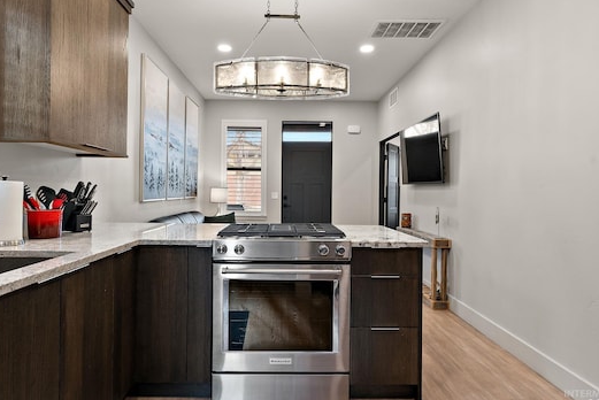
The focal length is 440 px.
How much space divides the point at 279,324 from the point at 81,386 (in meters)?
1.00

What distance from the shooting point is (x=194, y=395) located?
243 centimetres

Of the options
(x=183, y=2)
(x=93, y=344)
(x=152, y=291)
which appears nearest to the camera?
(x=93, y=344)

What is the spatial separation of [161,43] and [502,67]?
3383 mm

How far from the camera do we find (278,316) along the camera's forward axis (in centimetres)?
236

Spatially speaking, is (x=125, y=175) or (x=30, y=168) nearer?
(x=30, y=168)

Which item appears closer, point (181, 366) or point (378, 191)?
point (181, 366)

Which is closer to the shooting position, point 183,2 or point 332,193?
point 183,2

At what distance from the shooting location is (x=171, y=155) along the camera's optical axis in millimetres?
5138

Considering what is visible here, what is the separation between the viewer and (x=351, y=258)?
236cm

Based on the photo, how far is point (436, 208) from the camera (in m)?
4.72

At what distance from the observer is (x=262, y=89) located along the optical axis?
3192mm

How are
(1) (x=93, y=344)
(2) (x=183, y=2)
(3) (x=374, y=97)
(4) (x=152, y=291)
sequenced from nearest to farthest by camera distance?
1. (1) (x=93, y=344)
2. (4) (x=152, y=291)
3. (2) (x=183, y=2)
4. (3) (x=374, y=97)

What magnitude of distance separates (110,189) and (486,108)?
314cm

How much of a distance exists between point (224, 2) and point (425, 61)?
253 cm

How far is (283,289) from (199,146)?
16.6 feet

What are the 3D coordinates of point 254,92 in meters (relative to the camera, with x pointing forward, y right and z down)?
(3.21, -0.33, -0.80)

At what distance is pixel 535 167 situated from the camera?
2921 millimetres

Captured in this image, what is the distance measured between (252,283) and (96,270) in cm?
81

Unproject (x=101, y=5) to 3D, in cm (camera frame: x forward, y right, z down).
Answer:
(239, -112, -110)

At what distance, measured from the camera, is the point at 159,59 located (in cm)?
473

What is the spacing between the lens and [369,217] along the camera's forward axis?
7.61m

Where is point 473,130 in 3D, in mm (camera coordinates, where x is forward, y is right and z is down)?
(3824, 1493, -602)
